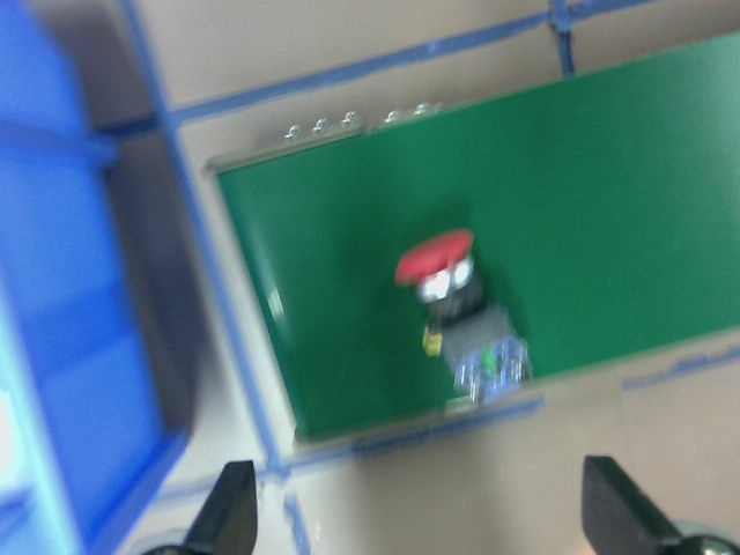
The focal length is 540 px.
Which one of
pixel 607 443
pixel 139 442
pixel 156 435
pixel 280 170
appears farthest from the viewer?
pixel 607 443

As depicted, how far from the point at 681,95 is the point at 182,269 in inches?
12.61

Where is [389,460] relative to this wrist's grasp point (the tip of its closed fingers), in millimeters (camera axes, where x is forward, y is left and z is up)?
(229, 1, -74)

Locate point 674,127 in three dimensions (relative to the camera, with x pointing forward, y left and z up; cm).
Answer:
(29.1, -16.4, 8.3)

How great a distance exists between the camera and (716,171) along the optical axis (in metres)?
0.294

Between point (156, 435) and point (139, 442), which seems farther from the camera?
point (156, 435)

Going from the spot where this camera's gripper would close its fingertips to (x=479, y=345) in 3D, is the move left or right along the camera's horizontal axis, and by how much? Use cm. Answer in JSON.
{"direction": "right", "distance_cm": 4.6}

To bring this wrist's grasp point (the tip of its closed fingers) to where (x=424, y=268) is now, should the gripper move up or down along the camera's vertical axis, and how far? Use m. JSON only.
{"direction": "up", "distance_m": 0.063}

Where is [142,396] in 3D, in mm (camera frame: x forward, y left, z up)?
(340, 146, -74)

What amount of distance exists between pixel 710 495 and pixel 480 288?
0.269m

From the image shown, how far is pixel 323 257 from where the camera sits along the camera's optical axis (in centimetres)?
29.3

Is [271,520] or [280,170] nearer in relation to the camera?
[280,170]

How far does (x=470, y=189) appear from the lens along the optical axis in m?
0.289

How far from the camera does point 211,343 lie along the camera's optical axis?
1.225ft

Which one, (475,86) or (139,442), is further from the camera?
(475,86)

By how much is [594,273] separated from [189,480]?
0.310m

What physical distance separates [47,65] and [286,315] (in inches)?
7.71

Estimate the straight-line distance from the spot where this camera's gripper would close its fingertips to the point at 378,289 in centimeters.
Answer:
14.6

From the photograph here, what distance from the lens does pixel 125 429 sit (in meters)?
0.300

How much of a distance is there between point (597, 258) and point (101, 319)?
0.279 m

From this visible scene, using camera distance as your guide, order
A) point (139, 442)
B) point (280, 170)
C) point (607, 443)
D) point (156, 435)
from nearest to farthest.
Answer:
1. point (280, 170)
2. point (139, 442)
3. point (156, 435)
4. point (607, 443)

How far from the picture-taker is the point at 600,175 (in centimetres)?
29.1

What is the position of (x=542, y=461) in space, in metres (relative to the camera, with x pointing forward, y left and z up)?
(0.392, -0.124, -0.133)

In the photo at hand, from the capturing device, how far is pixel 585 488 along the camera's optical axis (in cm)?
14.3

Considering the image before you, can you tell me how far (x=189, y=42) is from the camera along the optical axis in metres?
0.341

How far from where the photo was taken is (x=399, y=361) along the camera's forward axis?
0.303 meters

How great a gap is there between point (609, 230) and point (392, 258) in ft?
0.395
